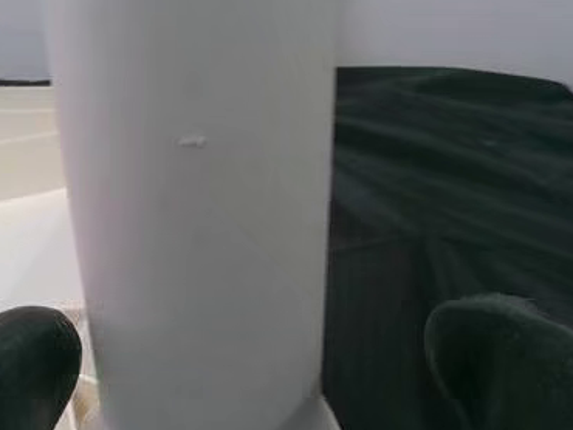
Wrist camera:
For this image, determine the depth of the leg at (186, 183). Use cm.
7.2
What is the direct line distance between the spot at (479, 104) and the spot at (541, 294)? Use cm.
26.4
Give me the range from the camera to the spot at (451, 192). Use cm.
33.8
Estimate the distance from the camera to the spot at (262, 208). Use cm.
7.6
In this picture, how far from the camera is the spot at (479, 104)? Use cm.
48.8
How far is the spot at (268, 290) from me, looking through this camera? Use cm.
8.1
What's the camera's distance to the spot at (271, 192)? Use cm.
7.6
